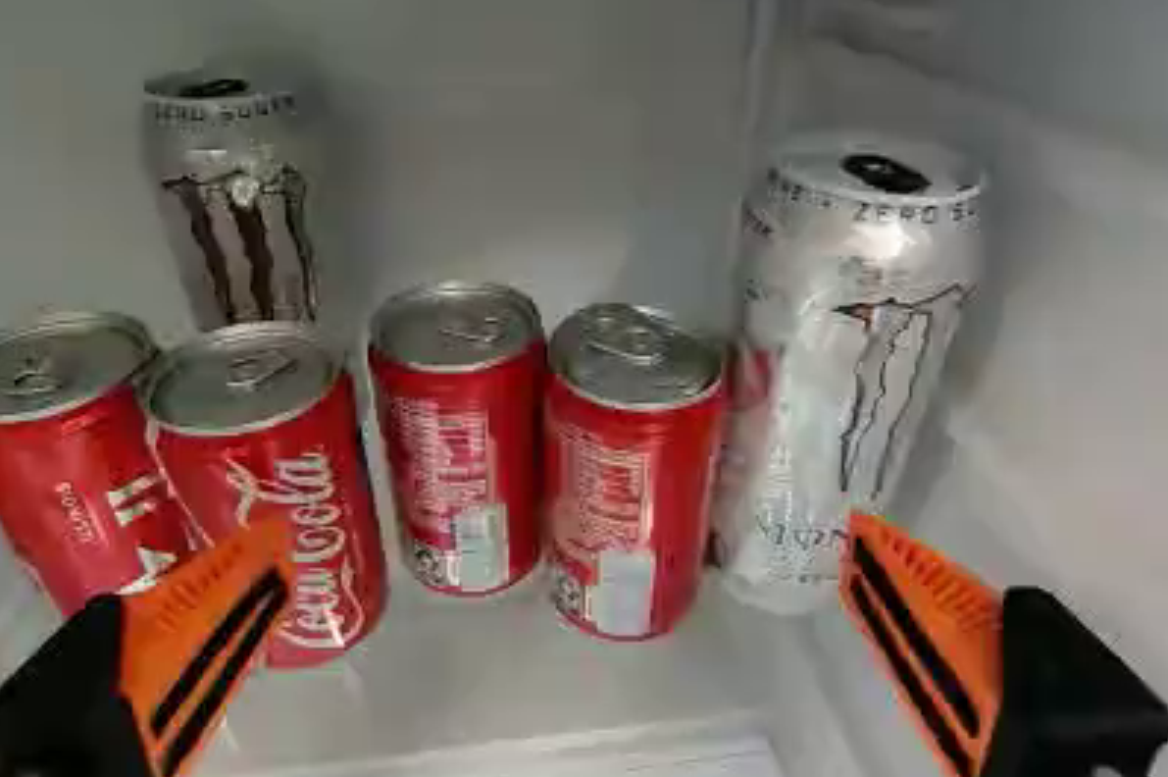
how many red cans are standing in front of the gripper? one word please four
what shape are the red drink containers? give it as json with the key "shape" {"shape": "cylinder"}
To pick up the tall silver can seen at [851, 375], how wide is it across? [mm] around 54 mm
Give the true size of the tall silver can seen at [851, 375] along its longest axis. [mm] around 148 mm
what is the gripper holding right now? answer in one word nothing
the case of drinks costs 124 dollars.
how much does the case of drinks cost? 124 dollars
